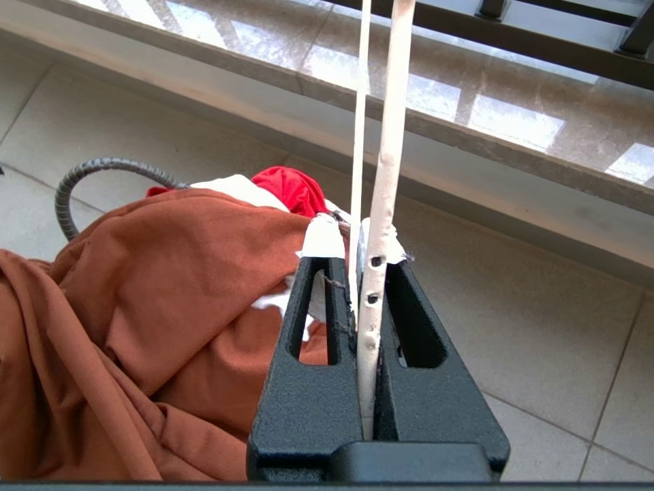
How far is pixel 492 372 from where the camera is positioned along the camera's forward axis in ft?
2.12

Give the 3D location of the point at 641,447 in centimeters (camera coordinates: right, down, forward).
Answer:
(41.8, 26.9, 59.3)

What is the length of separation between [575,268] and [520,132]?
31.6cm

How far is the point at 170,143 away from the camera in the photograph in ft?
2.71

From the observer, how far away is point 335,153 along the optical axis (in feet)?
2.29

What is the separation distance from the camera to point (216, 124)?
0.81 m

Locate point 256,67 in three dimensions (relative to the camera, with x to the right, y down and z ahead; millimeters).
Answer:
(-84, -212, 523)

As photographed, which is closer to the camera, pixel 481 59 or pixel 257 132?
pixel 481 59

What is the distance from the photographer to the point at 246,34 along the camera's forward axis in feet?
1.71

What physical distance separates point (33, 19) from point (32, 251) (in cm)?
41.2

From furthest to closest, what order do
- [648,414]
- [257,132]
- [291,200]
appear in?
1. [257,132]
2. [648,414]
3. [291,200]

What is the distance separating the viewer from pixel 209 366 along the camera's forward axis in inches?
12.03

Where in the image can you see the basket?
[388,155]

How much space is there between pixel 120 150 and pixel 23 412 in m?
0.64

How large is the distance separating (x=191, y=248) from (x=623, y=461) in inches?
24.97

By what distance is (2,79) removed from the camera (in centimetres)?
93.3

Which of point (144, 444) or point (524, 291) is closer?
point (144, 444)

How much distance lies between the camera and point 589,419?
613 millimetres
